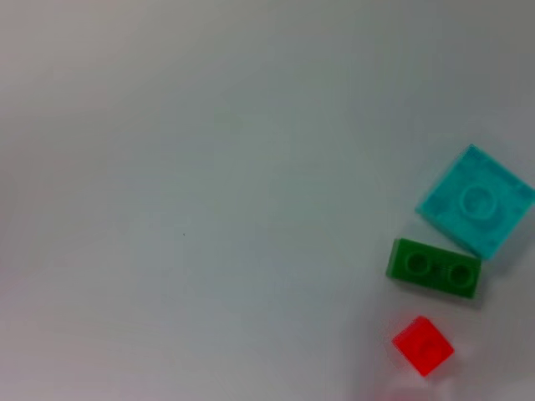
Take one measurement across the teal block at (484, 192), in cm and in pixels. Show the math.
Real span ≈ 3.4 cm
Edge pixels: (450, 238), (504, 168)
Apparent span = √((504 − 450)² + (238 − 168)²) = 88 px
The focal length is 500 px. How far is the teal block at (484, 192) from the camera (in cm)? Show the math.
Distance = focal length × real span ÷ apparent span = 500 × 3.4 ÷ 88 = 19.3 cm
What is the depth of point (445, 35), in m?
0.213
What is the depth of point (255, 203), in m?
0.208
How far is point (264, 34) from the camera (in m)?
0.215
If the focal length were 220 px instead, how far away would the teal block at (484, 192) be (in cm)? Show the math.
Distance = focal length × real span ÷ apparent span = 220 × 3.4 ÷ 88 = 8.5 cm
